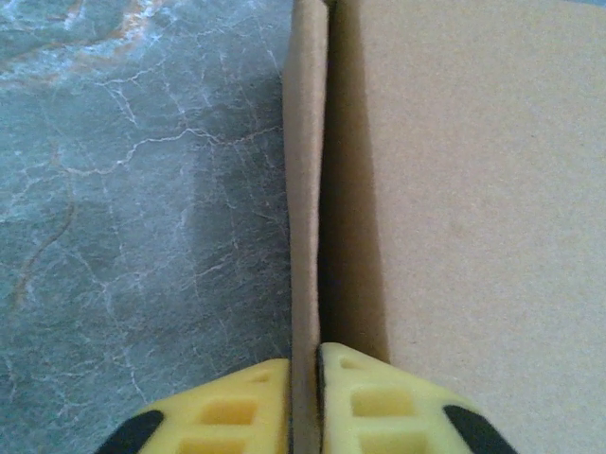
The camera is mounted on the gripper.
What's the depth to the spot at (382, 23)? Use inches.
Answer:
4.1 in.
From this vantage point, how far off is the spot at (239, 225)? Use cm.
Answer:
13.0 cm.
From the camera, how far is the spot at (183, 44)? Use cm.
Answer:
12.1 cm.
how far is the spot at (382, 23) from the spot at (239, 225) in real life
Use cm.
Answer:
7.7 cm.
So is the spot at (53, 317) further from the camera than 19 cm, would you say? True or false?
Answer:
False.
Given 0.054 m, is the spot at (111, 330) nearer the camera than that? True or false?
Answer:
False.
